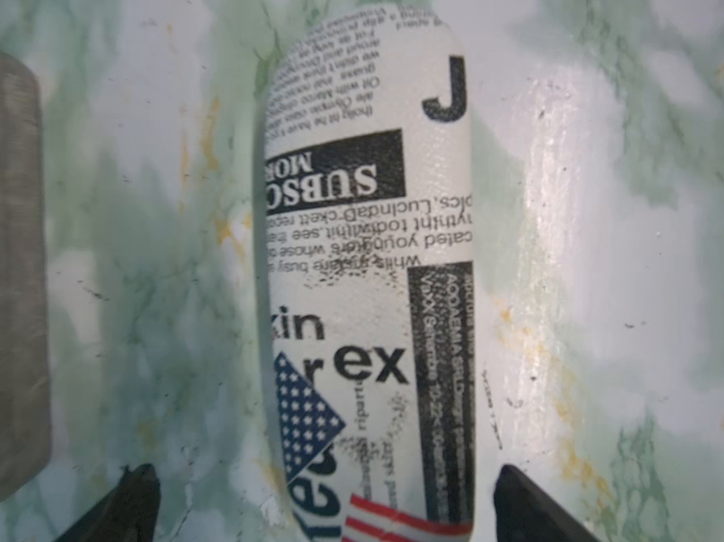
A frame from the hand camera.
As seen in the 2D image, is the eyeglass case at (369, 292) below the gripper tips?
no
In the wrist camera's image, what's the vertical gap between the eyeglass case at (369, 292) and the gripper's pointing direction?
up: 44 millimeters
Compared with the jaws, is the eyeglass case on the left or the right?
right
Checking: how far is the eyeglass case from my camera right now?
94 millimeters
